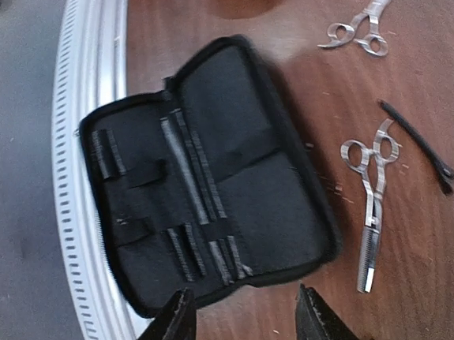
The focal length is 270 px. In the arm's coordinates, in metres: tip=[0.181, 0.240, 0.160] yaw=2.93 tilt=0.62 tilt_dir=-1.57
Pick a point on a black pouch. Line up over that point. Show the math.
Black pouch: pixel (213, 207)
Going straight down, the gripper lands at: (267, 250)
Gap right in the picture: about -0.049 m
Gap up in the picture: about 0.039 m
Picture right, in the arm's axes = (cos(yaw), sin(yaw)) = (cos(2.93), sin(2.93)) = (-0.978, 0.210)
Picture up, in the arm's axes = (-sin(yaw), cos(yaw)) = (-0.210, -0.978)
Move = gap right * picture right + gap up * picture up = -0.049 * (-0.978, 0.210) + 0.039 * (-0.210, -0.978) = (0.040, -0.048) m
Target = tip + move = (0.181, 0.240) + (0.040, -0.048) = (0.221, 0.192) m
Distance to move = sqrt(0.040^2 + (-0.048)^2) = 0.062 m
Already lined up (within 0.02 m)? 0.062 >= 0.02, so no
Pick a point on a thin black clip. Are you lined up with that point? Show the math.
Thin black clip: pixel (446, 173)
Going straight down, the gripper lands at: (267, 250)
Gap right in the picture: about 0.176 m
Gap up in the picture: about 0.056 m
Picture right, in the arm's axes = (cos(yaw), sin(yaw)) = (cos(2.93), sin(2.93)) = (-0.978, 0.210)
Picture up, in the arm's axes = (-sin(yaw), cos(yaw)) = (-0.210, -0.978)
Move = gap right * picture right + gap up * picture up = 0.176 * (-0.978, 0.210) + 0.056 * (-0.210, -0.978) = (-0.184, -0.018) m
Target = tip + move = (0.181, 0.240) + (-0.184, -0.018) = (-0.003, 0.222) m
Distance to move = sqrt((-0.184)^2 + (-0.018)^2) = 0.185 m
Lined up (within 0.02 m)? 0.185 >= 0.02, so no
